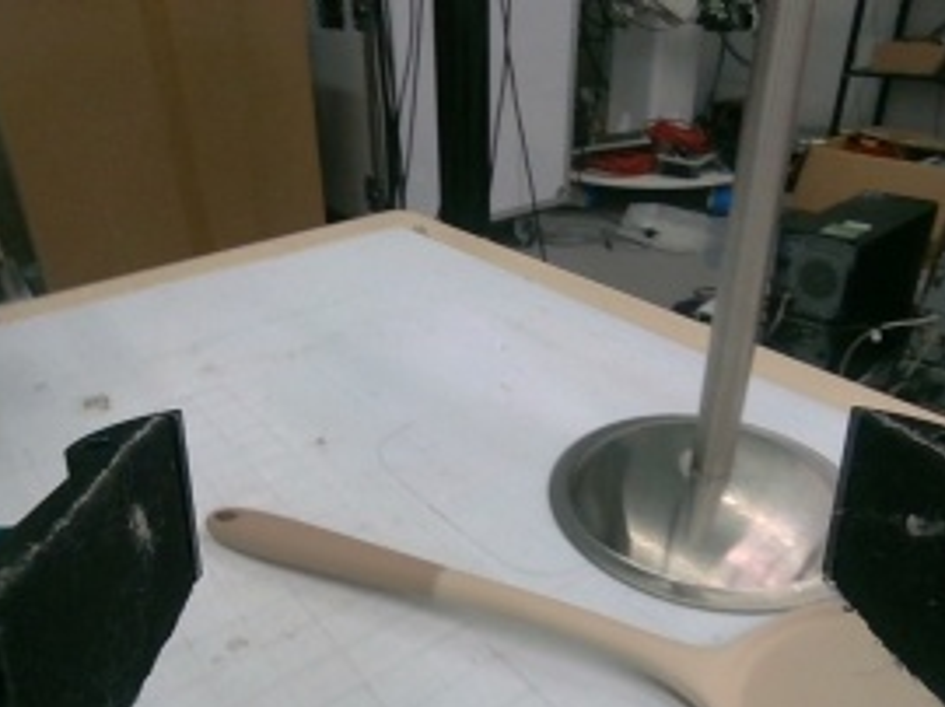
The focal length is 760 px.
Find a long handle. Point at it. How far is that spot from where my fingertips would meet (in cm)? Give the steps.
Where the fingertips would meet: at (490, 463), depth ~ 11.2 cm
Long handle: at (264, 533), depth ~ 33.6 cm
Forward = object depth - fingertip depth = 33.6 - 11.2 = 22.4 cm
Right of the fingertips ~ -8.2 cm
Down from the fingertips ~ 4.4 cm
Total distance = sqrt(forward**2 + right**2 + down**2) = sqrt(22.4**2 + (-8.2)**2 + 4.4**2) = 24.3 cm
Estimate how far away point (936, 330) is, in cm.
152.1
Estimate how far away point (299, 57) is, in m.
1.82
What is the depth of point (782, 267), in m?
1.60
